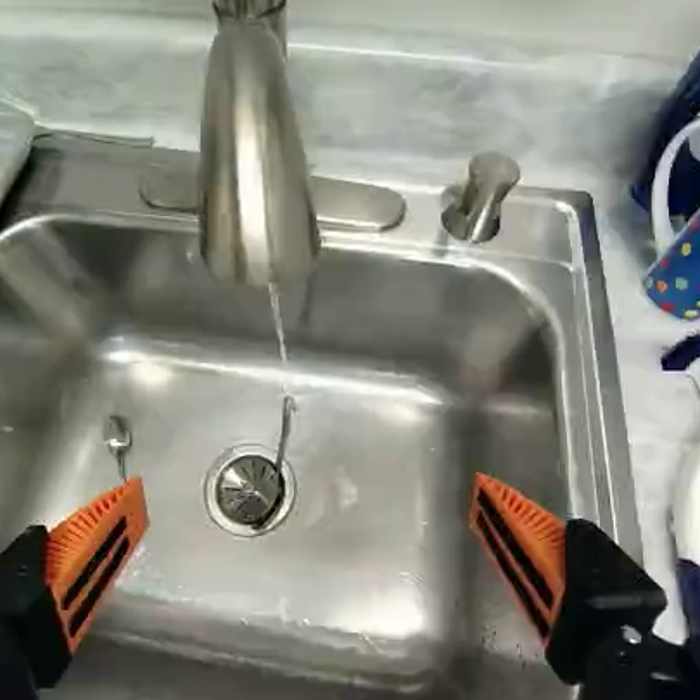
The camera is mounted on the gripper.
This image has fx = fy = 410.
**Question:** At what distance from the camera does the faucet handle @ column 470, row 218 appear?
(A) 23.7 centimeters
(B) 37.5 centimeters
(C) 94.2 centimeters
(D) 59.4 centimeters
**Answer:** B

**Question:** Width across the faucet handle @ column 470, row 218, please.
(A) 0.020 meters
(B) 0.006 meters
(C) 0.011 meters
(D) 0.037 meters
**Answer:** D

